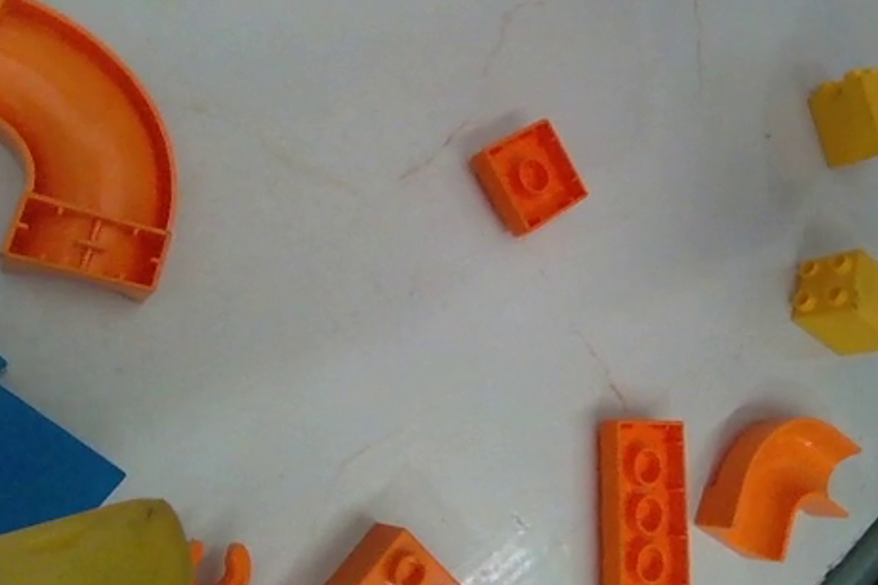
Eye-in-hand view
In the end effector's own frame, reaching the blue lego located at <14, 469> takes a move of 105 millimeters left, 27 millimeters down and 42 millimeters forward.
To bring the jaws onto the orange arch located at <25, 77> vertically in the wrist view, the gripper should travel 34 millimeters up.
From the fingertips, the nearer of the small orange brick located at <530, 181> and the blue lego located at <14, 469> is the blue lego.
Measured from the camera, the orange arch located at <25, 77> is 176 millimeters away.
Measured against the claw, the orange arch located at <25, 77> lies left.
